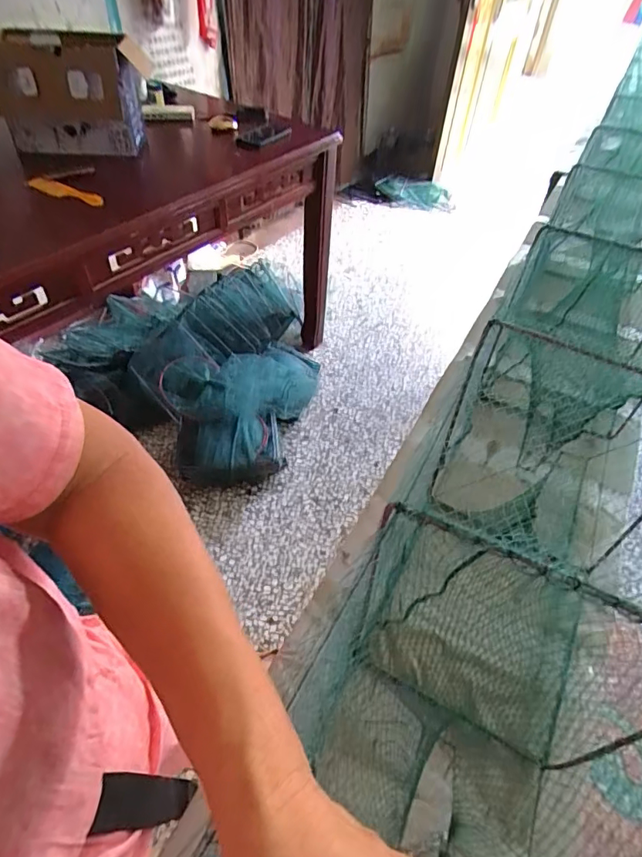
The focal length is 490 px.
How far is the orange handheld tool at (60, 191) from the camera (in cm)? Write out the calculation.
Opposite edges: (28, 180), (103, 204)
Physical size across the line of sight ≈ 16.7 cm
Size in the image = √((103 − 28)² + (204 − 180)²) = 79 px
Distance = focal length × physical size / size in the image = 490 × 16.7 / 79 = 103.6 cm
